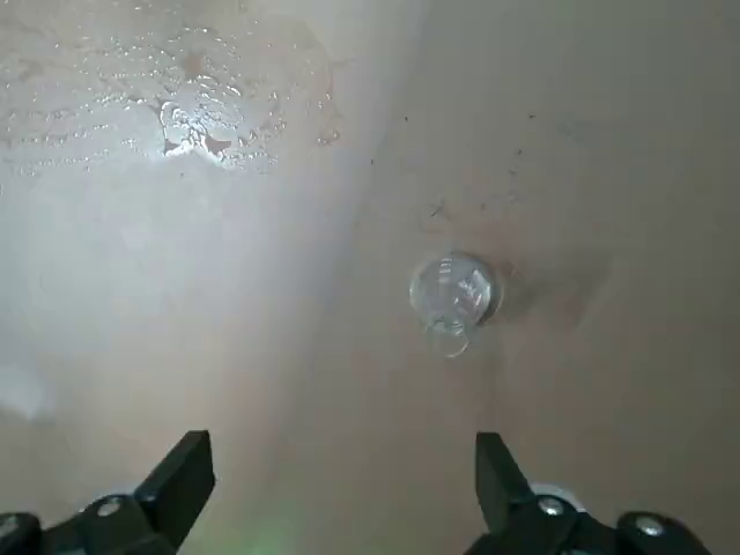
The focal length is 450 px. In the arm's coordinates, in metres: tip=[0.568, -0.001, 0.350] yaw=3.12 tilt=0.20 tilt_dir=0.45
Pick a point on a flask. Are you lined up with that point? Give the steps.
Flask: at (454, 294)
Going straight down, the gripper lands at: (422, 263)
Offset right in the image ≈ 0.036 m
Offset up in the image ≈ -0.032 m
Image right, in the arm's axes = (cos(yaw), sin(yaw)) = (cos(3.12), sin(3.12)) = (-1.000, 0.022)
Image up, in the arm's axes = (-sin(yaw), cos(yaw)) = (-0.022, -1.000)
Move = offset right * image right + offset up * image up = 0.036 * (-1.000, 0.022) + (-0.032) * (-0.022, -1.000) = (-0.035, 0.033) m
New position = tip + move = (0.568, -0.001) + (-0.035, 0.033) = (0.533, 0.032) m
Length of the move = sqrt((-0.035)^2 + 0.033^2) = 0.048 m
Lined up (within 0.02 m)? 0.048 >= 0.02, so no
